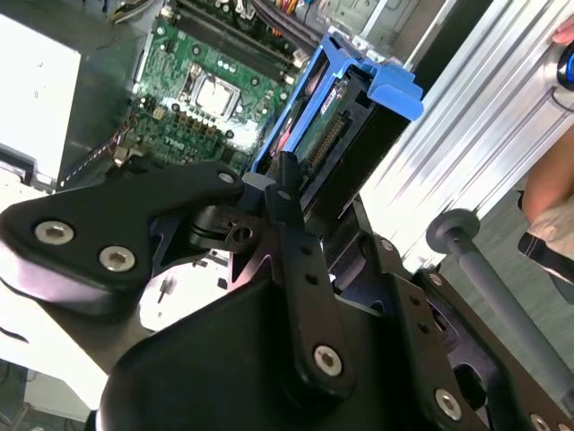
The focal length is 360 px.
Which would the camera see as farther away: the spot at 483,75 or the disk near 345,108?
spot at 483,75
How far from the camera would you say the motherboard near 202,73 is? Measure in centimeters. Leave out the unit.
41.6
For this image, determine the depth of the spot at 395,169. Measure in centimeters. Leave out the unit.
49.9
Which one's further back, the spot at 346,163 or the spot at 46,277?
spot at 346,163
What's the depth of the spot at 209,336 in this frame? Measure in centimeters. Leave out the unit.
6.7
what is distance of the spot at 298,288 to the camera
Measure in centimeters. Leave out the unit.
7.9
